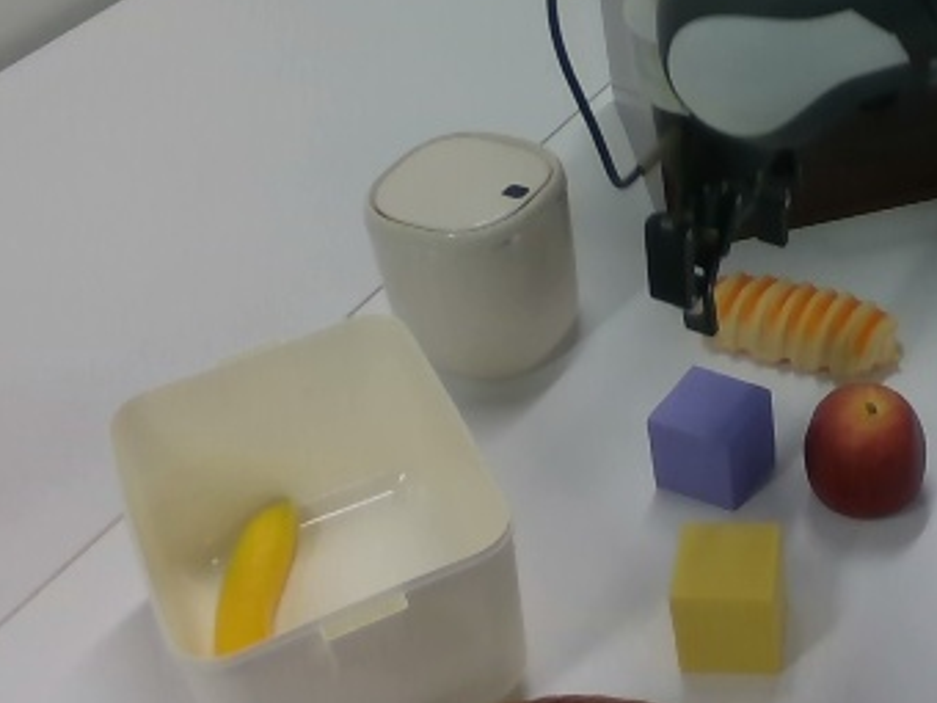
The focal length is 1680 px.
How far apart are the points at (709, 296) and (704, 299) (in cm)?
0.6
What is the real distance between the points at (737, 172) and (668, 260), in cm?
6.6
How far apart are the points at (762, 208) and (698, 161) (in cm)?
13.2
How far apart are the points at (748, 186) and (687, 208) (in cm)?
5.2
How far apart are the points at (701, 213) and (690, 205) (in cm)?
0.9
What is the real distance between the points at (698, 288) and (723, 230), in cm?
3.8
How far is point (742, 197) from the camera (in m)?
0.993
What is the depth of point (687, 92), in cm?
78.6
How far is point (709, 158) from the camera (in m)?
0.954
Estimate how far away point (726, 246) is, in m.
0.996
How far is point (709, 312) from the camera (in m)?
1.015
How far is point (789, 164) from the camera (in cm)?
107.1
